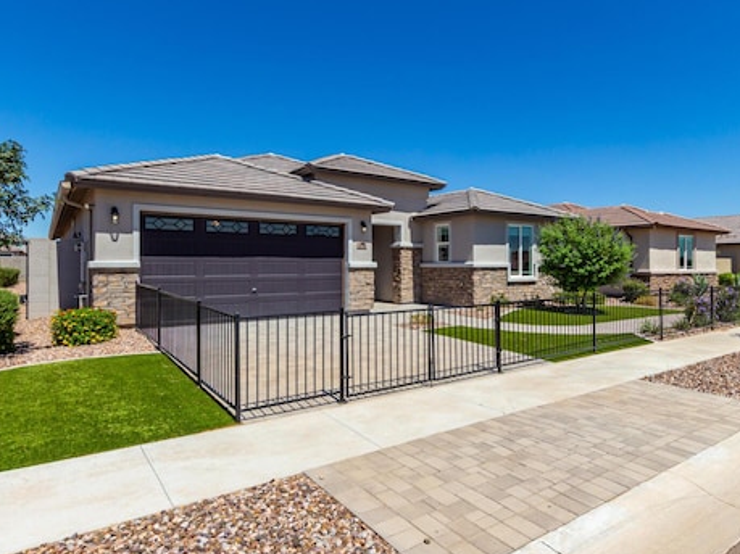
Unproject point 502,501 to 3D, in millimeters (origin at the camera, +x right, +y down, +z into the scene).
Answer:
(1112, 1880, 4016)

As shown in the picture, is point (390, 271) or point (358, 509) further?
point (390, 271)

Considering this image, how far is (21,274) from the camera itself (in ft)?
101

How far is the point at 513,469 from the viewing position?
4613 mm

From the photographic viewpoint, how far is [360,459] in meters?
4.89

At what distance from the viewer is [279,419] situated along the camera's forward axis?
20.1 ft

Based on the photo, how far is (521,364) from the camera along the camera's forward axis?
9.09m

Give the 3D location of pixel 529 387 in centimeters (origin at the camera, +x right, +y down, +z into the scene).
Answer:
(255, 176, 757)

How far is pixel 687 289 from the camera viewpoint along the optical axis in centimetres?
1636

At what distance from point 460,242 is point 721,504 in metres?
14.8

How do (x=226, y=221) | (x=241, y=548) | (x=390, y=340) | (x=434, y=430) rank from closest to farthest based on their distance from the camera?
(x=241, y=548) < (x=434, y=430) < (x=390, y=340) < (x=226, y=221)

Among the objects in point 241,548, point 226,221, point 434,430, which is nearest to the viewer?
point 241,548

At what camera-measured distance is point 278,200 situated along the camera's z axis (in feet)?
46.1

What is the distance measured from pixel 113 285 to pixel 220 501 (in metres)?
9.62

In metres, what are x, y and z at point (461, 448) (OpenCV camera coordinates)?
(0.99, 1.84, 5.14)

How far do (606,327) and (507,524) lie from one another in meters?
11.3

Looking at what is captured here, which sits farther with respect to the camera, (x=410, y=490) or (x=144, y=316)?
(x=144, y=316)

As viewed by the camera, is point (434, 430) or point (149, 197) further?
point (149, 197)

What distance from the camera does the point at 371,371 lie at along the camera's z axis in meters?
8.61

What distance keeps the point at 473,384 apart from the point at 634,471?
11.0ft

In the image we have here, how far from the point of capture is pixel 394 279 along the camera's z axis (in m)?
20.3

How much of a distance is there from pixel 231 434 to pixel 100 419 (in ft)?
5.76

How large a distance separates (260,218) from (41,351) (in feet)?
20.8
